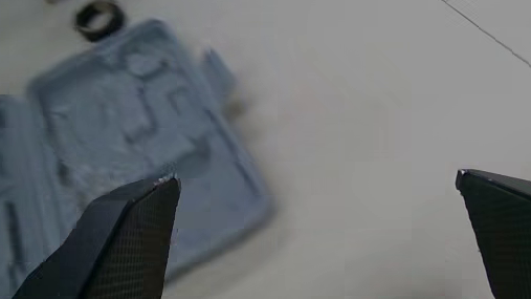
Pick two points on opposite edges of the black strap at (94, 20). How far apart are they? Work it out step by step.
True size ≈ 4.2 cm
Endpoints: (78, 30), (119, 8)
Size in pixels = √((119 - 78)² + (30 - 8)²) = 47 px
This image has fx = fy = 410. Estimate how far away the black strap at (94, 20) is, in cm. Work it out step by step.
Depth = focal length × true size / size in pixels = 410 × 4.2 / 47 = 36.6 cm
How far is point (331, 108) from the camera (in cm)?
28.8
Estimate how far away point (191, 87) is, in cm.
30.7
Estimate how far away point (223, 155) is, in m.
0.268
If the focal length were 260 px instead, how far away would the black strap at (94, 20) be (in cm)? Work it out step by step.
Depth = focal length × true size / size in pixels = 260 × 4.2 / 47 = 23.2 cm
